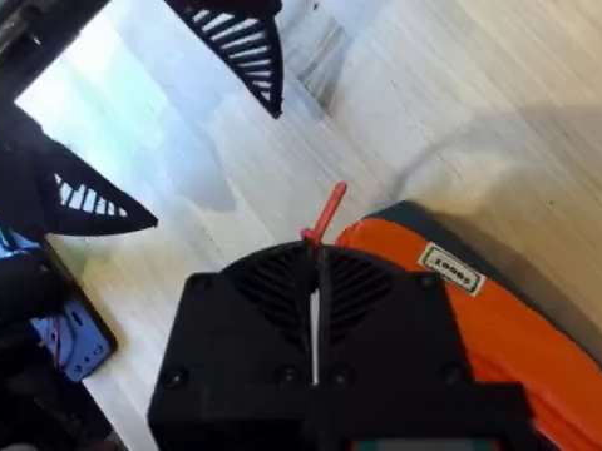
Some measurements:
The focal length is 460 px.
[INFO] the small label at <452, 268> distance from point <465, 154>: 7.7 centimetres
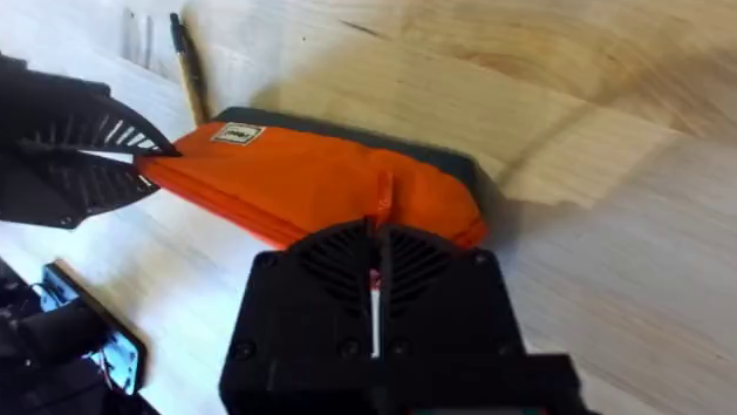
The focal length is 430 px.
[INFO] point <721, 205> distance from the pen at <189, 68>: 37.1 centimetres
